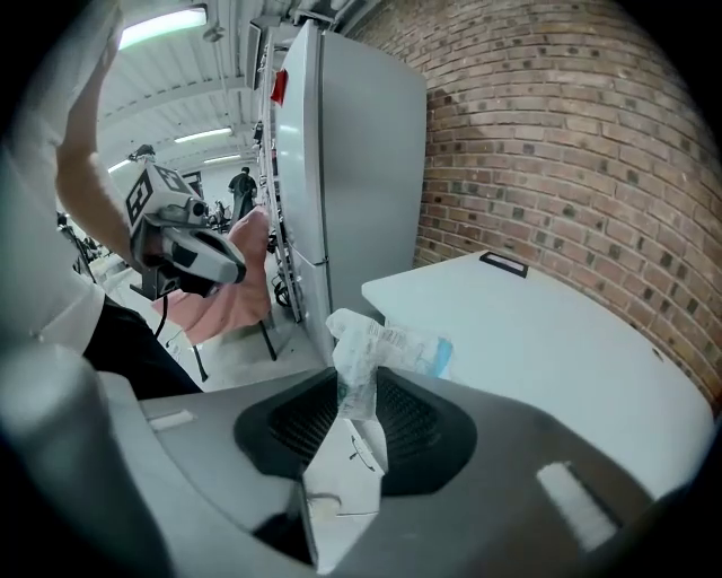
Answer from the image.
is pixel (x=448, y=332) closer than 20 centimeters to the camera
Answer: no
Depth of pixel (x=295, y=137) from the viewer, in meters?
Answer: around 0.453 meters
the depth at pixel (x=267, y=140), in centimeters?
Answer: around 71.6 centimeters
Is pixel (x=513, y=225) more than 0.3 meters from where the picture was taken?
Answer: yes
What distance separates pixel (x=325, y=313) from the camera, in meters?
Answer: around 0.722 meters
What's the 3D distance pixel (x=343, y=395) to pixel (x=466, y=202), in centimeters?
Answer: around 82.2 centimeters
